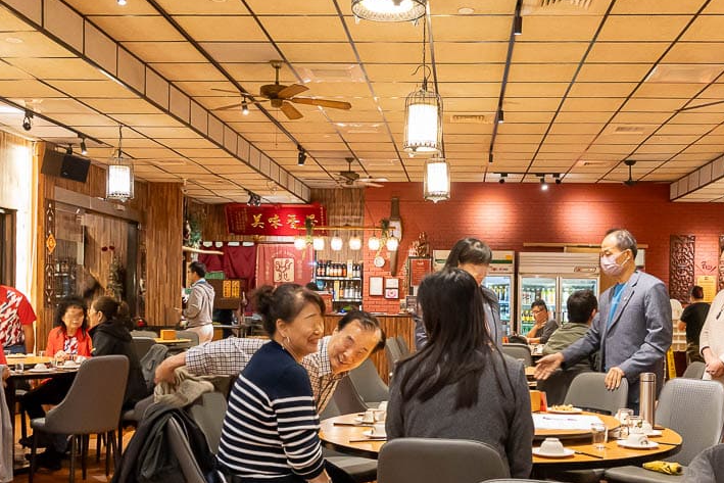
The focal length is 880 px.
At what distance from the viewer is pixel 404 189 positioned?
1528 centimetres

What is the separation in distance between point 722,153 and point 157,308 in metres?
8.60

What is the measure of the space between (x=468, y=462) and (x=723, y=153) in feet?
34.8

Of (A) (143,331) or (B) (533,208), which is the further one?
(B) (533,208)

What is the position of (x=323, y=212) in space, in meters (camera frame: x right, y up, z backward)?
(-0.69, 0.51, -16.13)

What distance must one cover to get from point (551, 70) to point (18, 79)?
462cm

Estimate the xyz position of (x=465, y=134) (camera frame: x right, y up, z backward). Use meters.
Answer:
(1.27, 1.31, -10.86)

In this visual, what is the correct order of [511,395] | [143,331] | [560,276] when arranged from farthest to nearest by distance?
[560,276]
[143,331]
[511,395]

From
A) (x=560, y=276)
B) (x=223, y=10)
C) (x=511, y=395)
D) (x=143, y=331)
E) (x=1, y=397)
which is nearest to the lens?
(x=511, y=395)

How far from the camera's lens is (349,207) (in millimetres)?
15885

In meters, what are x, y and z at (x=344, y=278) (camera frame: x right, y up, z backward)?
(-0.31, -0.68, -16.07)

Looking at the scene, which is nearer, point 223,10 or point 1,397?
point 1,397

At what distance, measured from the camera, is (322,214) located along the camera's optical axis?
1611 cm

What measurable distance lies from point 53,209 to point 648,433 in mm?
9253

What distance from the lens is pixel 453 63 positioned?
778cm

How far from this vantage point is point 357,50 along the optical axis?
7.50m

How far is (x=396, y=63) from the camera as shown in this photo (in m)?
7.83

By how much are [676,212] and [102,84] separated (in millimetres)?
10266

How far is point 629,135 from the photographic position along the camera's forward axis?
1066 cm

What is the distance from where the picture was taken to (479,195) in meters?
15.0

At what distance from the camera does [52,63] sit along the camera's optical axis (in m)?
7.25

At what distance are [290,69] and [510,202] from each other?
24.7 ft

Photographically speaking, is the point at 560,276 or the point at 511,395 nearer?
the point at 511,395
